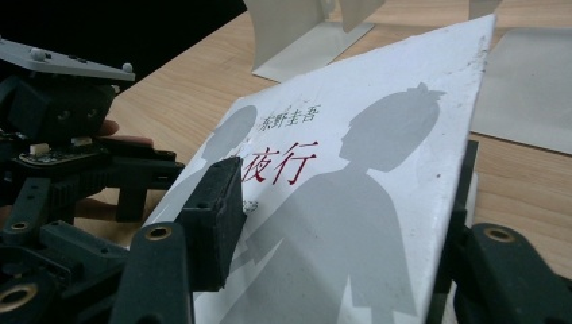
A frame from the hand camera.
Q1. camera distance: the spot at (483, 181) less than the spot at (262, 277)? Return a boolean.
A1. false

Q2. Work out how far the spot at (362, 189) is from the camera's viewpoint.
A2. 3.2 inches

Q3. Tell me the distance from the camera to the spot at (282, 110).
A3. 6.7 inches

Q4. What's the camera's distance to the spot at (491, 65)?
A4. 8.8 inches

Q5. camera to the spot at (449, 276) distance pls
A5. 2.9 inches

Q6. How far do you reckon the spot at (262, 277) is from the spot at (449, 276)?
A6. 1.9 inches

